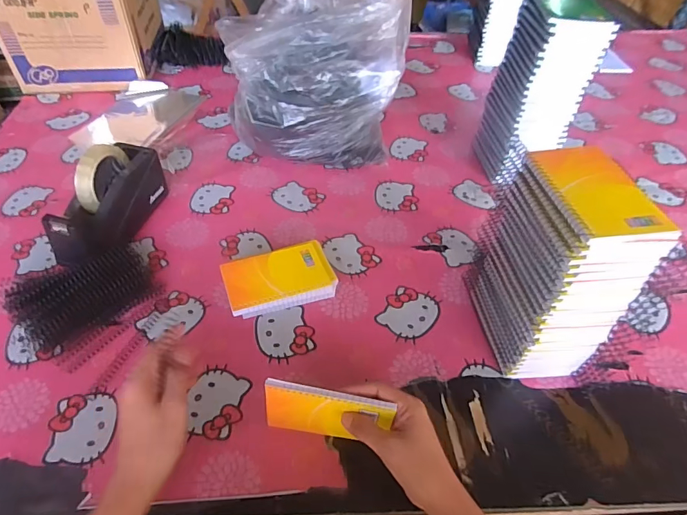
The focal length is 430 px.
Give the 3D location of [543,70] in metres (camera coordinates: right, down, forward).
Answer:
(0.285, -0.269, 0.652)

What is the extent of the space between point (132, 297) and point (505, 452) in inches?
19.66

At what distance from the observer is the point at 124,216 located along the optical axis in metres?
0.608

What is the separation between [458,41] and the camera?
1.257 metres

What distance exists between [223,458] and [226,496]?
38 mm

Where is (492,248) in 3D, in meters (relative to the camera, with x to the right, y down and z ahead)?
(0.179, -0.010, 0.542)

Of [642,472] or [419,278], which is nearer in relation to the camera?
[642,472]

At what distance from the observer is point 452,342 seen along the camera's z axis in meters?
0.568

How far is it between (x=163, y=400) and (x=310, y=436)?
0.566 ft

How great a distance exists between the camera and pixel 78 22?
86.6cm

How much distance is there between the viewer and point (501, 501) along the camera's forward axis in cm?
44.9

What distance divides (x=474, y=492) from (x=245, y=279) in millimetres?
350

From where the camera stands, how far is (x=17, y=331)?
510 millimetres

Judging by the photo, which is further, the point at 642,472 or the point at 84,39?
the point at 84,39

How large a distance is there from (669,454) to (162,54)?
48.38 inches

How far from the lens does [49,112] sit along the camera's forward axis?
2.961 ft

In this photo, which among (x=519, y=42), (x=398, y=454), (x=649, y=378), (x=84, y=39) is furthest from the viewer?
(x=84, y=39)

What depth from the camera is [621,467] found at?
48.3 cm

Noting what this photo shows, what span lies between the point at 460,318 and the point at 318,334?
194mm

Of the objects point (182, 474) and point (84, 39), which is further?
point (84, 39)

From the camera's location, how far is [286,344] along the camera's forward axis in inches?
21.50

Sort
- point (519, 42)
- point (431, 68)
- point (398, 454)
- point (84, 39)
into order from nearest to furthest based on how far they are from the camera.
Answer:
point (398, 454)
point (519, 42)
point (84, 39)
point (431, 68)

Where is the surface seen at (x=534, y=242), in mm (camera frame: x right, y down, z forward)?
(192, -15, 458)
